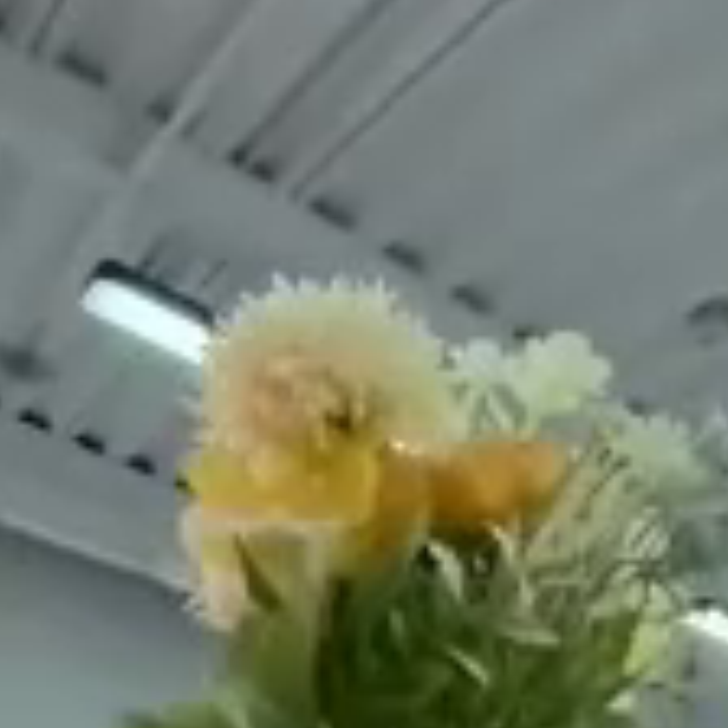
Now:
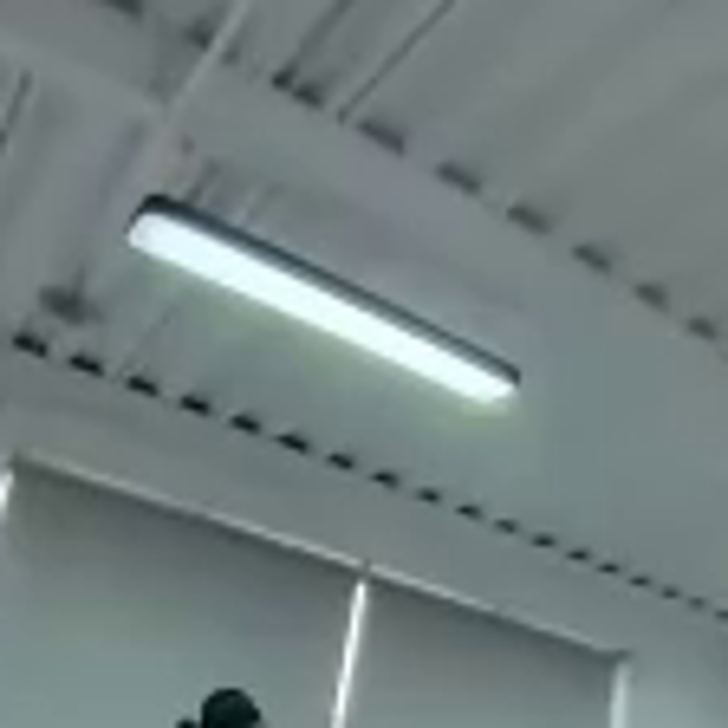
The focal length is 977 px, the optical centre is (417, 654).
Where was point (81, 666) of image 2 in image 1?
[16, 718]
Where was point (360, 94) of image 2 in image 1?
[313, 173]
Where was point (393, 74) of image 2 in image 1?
[345, 156]
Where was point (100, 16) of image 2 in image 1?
[64, 85]
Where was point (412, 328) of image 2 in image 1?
hidden
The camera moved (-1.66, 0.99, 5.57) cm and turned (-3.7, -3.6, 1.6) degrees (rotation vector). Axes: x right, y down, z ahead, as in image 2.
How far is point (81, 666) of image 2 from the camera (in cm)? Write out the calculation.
Same point in image 1: (16, 718)
Lens distortion: too large to triangulate
Depth by eye ≈ 389.8 cm
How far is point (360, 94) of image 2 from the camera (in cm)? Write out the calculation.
Same point in image 1: (313, 173)
Lens distortion: too large to triangulate
Depth by eye ≈ 220.6 cm
